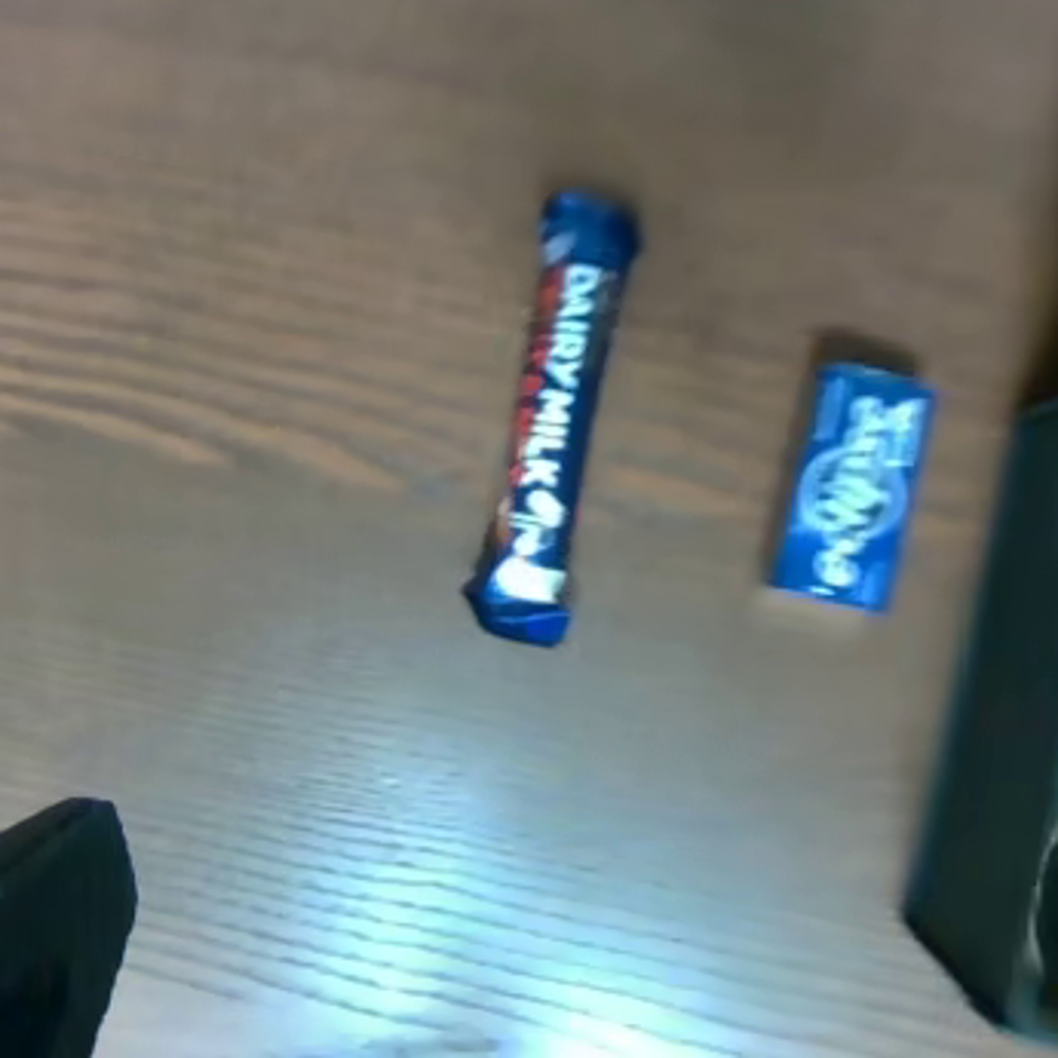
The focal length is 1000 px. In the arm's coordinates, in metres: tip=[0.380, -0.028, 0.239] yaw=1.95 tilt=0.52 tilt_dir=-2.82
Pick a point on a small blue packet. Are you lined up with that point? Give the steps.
Small blue packet: at (851, 483)
Spot straight below the gripper: (549, 648)
Error right in the picture ~ 0.097 m
Error up in the picture ~ 0.056 m
Picture right, in the arm's axes = (cos(yaw), sin(yaw)) = (cos(1.95), sin(1.95)) = (-0.370, 0.929)
Picture up, in the arm's axes = (-sin(yaw), cos(yaw)) = (-0.929, -0.370)
Move = error right * picture right + error up * picture up = 0.097 * (-0.370, 0.929) + 0.056 * (-0.929, -0.370) = (-0.088, 0.069) m
New position = tip + move = (0.380, -0.028) + (-0.088, 0.069) = (0.292, 0.041) m
Length of the move = sqrt((-0.088)**2 + 0.069**2) = 0.112 m
Lined up (within 0.02 m)? 0.112 >= 0.02, so no
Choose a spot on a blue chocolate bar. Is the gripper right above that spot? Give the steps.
Blue chocolate bar: at (544, 415)
Spot straight below the gripper: (549, 648)
Error right in the picture ~ -0.003 m
Error up in the picture ~ 0.076 m
Picture right, in the arm's axes = (cos(yaw), sin(yaw)) = (cos(1.95), sin(1.95)) = (-0.370, 0.929)
Picture up, in the arm's axes = (-sin(yaw), cos(yaw)) = (-0.929, -0.370)
Move = error right * picture right + error up * picture up = -0.003 * (-0.370, 0.929) + 0.076 * (-0.929, -0.370) = (-0.069, -0.031) m
New position = tip + move = (0.380, -0.028) + (-0.069, -0.031) = (0.311, -0.059) m
Length of the move = sqrt((-0.069)**2 + (-0.031)**2) = 0.076 m
Lined up (within 0.02 m)? 0.076 >= 0.02, so no
